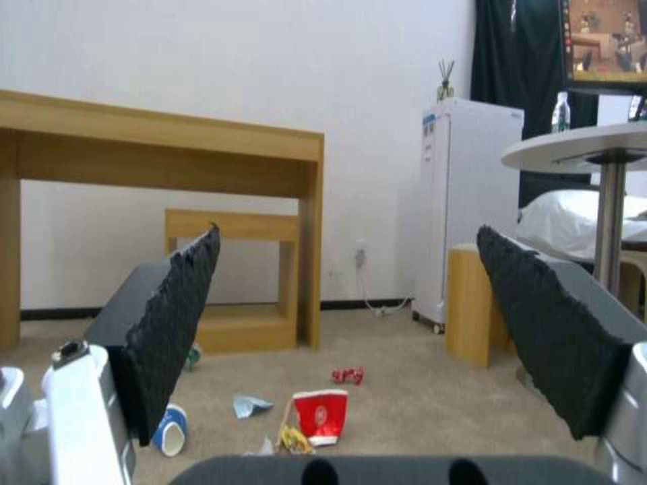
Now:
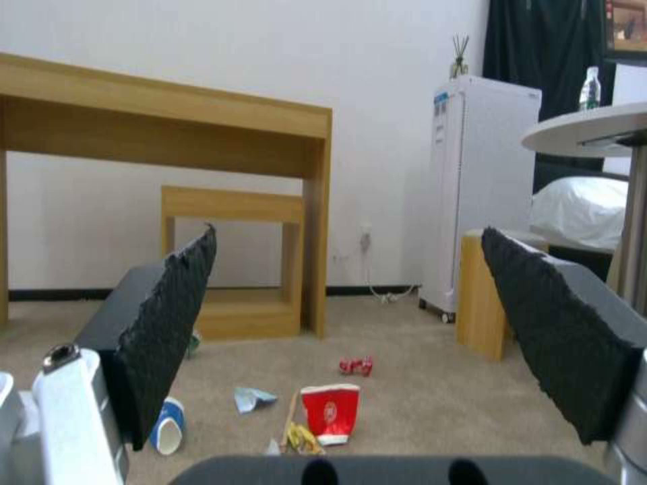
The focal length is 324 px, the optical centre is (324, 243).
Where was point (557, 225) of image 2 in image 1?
[545, 237]
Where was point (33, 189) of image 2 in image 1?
[44, 214]
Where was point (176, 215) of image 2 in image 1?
[178, 236]
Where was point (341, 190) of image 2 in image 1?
[336, 208]
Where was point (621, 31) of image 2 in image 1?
[579, 64]
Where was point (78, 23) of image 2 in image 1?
[87, 58]
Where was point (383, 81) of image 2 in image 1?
[374, 104]
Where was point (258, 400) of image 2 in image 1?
[255, 407]
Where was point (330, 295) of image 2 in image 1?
[325, 309]
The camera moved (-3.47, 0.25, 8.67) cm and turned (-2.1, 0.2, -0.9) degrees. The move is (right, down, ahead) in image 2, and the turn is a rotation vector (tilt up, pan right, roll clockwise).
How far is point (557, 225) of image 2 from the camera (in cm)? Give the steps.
Same point in image 1: (545, 237)
Lens distortion: small
Without the rotation = (545, 237) rotated by (2.1, -0.2, 0.9) degrees = (544, 229)
Parallax in x = 544 - 557 = -13 px
Pixels from centre = 544 - 324 = 220 px
Depth = (focal length · move right - pixels from centre · move ahead) / parallax = (324 · (-3.47) - 220 · 8.67) / (-13) = (-1124.28 - 1907.4) / (-13) = -3031.68 / (-13) = 233.2 cm
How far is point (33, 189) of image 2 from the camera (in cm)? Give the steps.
Same point in image 1: (44, 214)
Lens distortion: small, but non-square pixels can throw off triangulation
Depth ≈ 163.7 cm
